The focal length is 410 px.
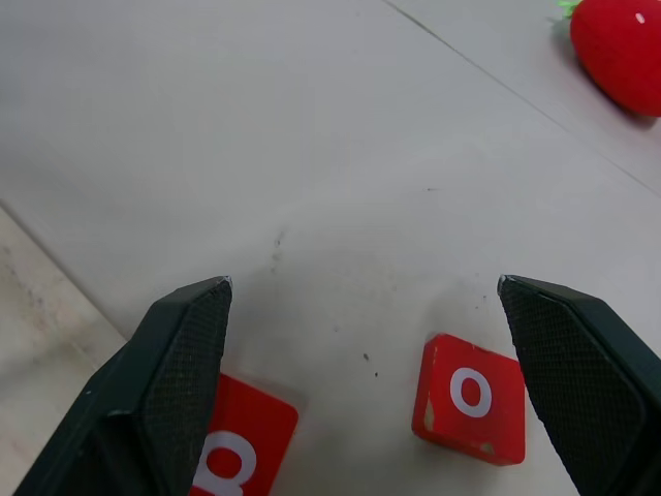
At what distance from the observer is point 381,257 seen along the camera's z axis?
0.143 m

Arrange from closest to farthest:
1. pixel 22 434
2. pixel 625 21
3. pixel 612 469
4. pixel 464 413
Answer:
pixel 612 469, pixel 22 434, pixel 464 413, pixel 625 21

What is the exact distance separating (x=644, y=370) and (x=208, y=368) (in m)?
0.077

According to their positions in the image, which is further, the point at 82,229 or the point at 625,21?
the point at 625,21

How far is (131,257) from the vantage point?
117mm

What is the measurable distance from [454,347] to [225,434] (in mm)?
69

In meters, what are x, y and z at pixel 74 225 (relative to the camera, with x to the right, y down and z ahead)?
(-0.073, -0.006, 0.118)

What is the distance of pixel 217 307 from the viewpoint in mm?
90

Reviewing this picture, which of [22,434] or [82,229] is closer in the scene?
[22,434]

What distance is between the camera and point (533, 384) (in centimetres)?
8.7

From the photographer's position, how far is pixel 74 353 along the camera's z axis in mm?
99

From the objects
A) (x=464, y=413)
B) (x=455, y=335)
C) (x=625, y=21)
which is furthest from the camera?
(x=625, y=21)

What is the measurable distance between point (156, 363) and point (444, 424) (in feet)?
0.259

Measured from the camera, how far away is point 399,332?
0.129 meters

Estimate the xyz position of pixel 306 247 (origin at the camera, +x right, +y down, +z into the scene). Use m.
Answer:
(-0.006, 0.000, 0.137)

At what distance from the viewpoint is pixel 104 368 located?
0.063 m

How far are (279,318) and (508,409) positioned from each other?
0.070 m

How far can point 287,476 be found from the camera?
0.100 meters

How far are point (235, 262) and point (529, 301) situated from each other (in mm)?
81

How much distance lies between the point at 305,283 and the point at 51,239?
0.243ft

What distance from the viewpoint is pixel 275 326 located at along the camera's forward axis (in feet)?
0.388

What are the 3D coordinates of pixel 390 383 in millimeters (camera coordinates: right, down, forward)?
(19, 40, 119)

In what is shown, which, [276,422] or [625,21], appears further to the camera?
[625,21]
